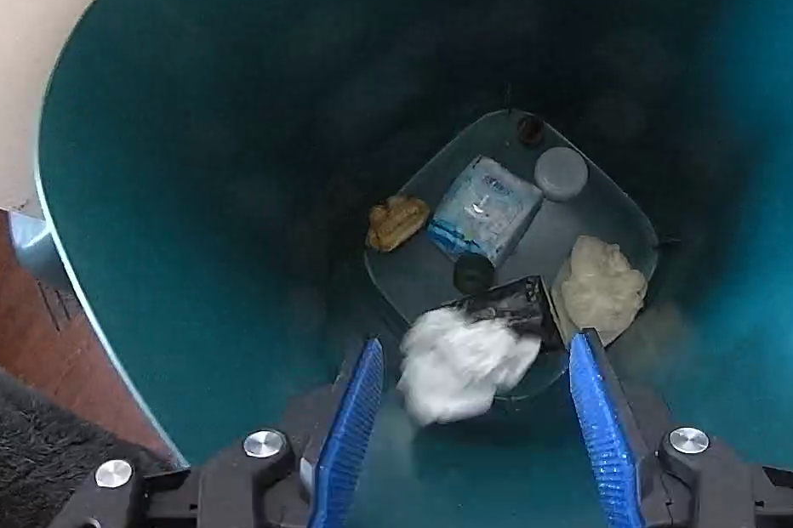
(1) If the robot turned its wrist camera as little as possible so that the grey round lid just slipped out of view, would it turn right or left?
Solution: Left
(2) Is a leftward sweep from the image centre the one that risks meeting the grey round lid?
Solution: No
